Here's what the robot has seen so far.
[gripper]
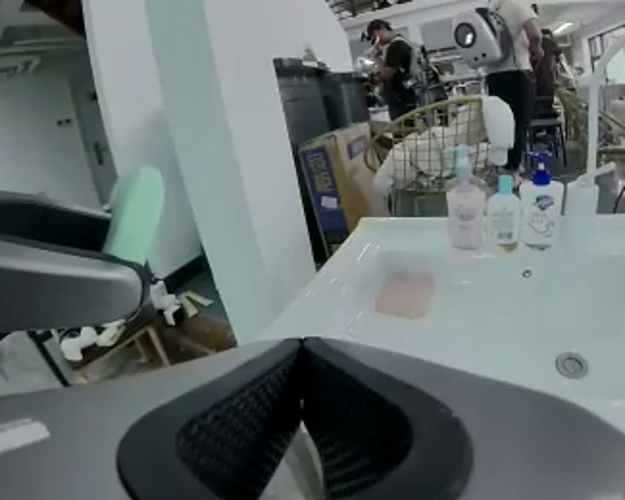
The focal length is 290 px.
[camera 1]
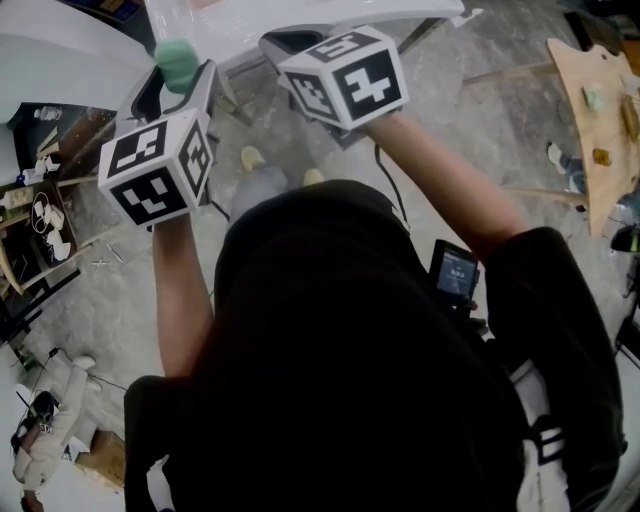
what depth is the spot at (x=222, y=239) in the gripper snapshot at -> Around 0.768 metres
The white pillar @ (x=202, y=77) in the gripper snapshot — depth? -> Around 0.560 metres
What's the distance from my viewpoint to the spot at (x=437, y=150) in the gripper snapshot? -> Around 0.845 metres
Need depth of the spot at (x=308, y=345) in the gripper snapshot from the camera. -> Around 0.087 metres
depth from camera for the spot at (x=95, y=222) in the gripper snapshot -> Around 0.154 metres
